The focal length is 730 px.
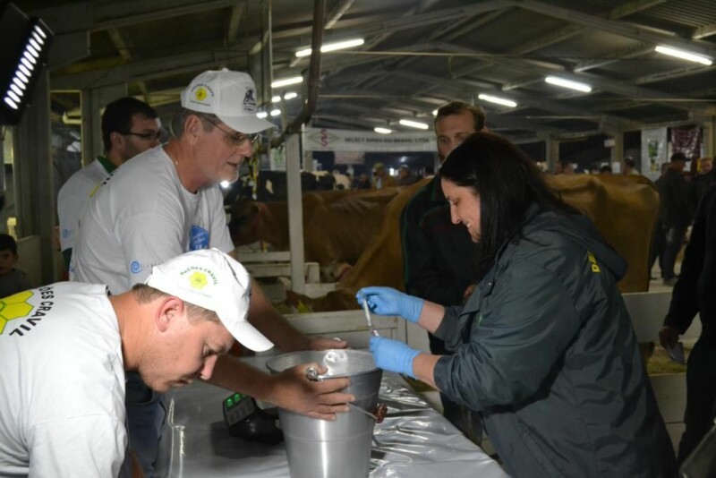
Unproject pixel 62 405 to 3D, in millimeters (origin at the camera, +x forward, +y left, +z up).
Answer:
(1155, 469, -265)

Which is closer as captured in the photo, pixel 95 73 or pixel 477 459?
pixel 477 459

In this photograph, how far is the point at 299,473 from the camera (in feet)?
5.54

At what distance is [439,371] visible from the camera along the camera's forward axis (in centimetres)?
185

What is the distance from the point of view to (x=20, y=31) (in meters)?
4.45

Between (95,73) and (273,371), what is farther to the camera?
(95,73)

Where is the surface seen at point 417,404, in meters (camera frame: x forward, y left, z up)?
(2.35, -0.19, -0.53)

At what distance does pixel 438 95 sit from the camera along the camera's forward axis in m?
20.4

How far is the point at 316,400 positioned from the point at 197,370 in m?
0.31

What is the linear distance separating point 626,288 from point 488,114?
14849mm

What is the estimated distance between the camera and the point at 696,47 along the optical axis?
1200cm

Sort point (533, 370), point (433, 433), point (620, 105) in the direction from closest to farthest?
point (533, 370) → point (433, 433) → point (620, 105)

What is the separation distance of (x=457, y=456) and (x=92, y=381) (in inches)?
40.6

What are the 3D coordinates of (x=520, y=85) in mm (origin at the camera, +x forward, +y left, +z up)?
(17516, -3905, 3689)

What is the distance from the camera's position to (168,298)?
134 centimetres

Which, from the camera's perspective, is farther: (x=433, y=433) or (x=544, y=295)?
(x=433, y=433)

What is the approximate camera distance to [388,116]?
83.5 ft

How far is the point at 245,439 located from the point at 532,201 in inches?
39.8

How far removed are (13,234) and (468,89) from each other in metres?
13.7

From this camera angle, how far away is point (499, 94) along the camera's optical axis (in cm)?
1906

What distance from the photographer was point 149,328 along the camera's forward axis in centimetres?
135

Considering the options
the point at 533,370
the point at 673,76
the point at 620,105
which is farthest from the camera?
the point at 620,105

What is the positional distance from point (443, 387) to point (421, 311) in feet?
2.07
